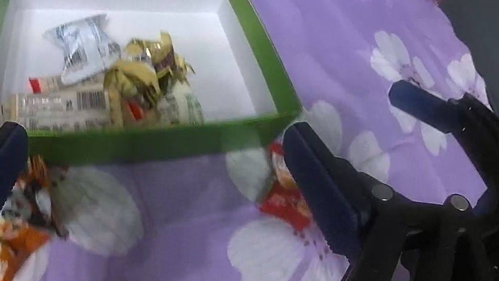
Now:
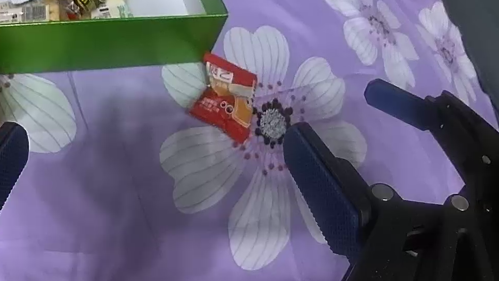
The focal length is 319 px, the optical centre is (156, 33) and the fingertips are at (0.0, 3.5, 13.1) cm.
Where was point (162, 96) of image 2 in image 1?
[228, 188]
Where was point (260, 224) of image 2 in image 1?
out of view
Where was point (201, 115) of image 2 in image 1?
[269, 210]
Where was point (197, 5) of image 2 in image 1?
[263, 91]
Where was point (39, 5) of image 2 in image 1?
[96, 90]
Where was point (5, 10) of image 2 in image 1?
[55, 91]
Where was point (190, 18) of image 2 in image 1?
[269, 118]
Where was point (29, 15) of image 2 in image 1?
[86, 104]
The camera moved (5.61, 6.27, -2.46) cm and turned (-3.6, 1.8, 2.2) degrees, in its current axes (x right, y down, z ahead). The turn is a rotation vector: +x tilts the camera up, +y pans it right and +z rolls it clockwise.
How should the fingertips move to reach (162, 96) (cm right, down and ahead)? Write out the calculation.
Match in image 1: (228, 188)
Lens distortion: too large to triangulate
Depth by eye: about 29.5 cm
Right of the camera = (x - centre x) * depth / focal length = (162 - 156) * 29.5 / 319 = 0.6 cm
Down from the camera = (y - centre y) * depth / focal length = (96 - 33) * 29.5 / 319 = 5.8 cm
From the fingertips = (right, down, depth) - fingertips = (0.6, 5.8, 29.5) - (0.0, 3.5, 13.1) = (0.6, 2.3, 16.4) cm
Between the fingers? no
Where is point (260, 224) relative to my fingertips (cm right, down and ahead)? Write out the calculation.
Match in image 1: out of view, so can't triangulate
Depth by eye: about 21.8 cm
Right of the camera: about 8.6 cm
Down from the camera: about 15.7 cm
From the fingertips = (right, down, depth) - fingertips = (8.6, 15.7, 21.8) - (0.0, 3.5, 13.1) = (8.6, 12.2, 8.7) cm
Between the fingers? no
